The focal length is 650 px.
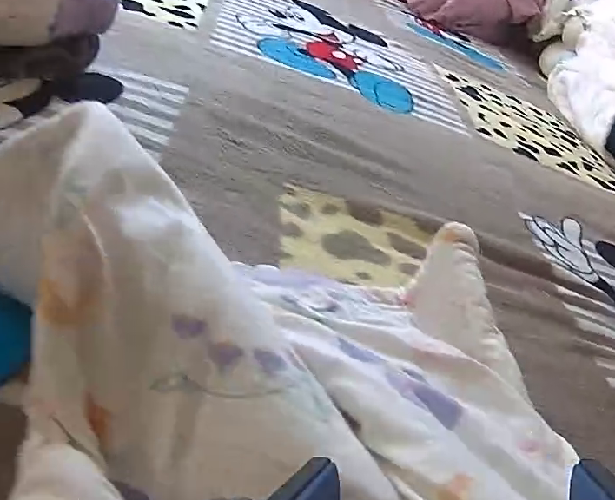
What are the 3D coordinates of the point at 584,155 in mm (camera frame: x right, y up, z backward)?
(382, 140, -846)

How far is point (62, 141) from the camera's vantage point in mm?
203

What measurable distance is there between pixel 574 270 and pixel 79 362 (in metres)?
0.426

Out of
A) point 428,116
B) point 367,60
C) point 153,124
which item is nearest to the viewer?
point 153,124

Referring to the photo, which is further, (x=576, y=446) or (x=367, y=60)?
(x=367, y=60)

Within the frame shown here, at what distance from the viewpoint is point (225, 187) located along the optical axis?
0.397 meters

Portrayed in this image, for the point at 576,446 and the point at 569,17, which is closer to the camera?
the point at 576,446

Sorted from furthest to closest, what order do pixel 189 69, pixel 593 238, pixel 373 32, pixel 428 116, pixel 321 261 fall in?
pixel 373 32 → pixel 428 116 → pixel 593 238 → pixel 189 69 → pixel 321 261

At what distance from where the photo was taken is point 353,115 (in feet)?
1.920

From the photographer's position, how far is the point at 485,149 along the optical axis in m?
0.670

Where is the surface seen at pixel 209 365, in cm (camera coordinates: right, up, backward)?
(-2.8, -3.1, -17.9)

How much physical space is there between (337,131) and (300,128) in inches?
1.74

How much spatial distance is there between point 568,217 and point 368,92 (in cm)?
24.6

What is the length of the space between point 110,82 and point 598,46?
0.909 metres

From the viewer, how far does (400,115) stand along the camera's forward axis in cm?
64.7

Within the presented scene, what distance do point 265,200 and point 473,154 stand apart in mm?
313

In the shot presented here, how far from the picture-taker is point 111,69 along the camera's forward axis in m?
0.475

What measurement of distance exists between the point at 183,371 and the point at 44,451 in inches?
1.90

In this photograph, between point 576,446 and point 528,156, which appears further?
point 528,156

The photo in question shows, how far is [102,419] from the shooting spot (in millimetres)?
181

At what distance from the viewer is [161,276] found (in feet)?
0.609

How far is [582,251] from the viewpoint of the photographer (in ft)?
1.796

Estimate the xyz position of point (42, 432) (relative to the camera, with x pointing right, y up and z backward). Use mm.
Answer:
(-81, -50, -176)
